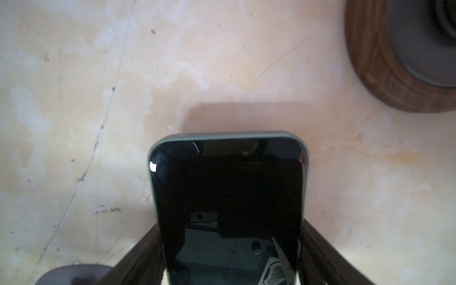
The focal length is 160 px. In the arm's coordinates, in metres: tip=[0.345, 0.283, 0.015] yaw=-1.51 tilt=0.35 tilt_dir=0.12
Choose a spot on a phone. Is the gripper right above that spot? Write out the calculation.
Phone: at (239, 235)
Spot straight below the gripper: (229, 230)
Offset right in the image ≈ 0.005 m
Offset up in the image ≈ 0.008 m (measured parallel to the ground, though from here the point appears below the landing spot)
Image right, in the arm's axes = (cos(yaw), sin(yaw)) = (cos(-1.51), sin(-1.51)) = (0.061, -0.998)
Image up, in the arm's axes = (-sin(yaw), cos(yaw)) = (0.998, 0.061)
Move = offset right * image right + offset up * image up = 0.005 * (0.061, -0.998) + 0.008 * (0.998, 0.061) = (0.008, -0.005) m
Target = tip + move = (0.345, 0.283) + (0.008, -0.005) = (0.353, 0.278) m
Distance to move = sqrt(0.008^2 + (-0.005)^2) = 0.009 m
Lined up (within 0.02 m)? 0.009 < 0.02, so yes
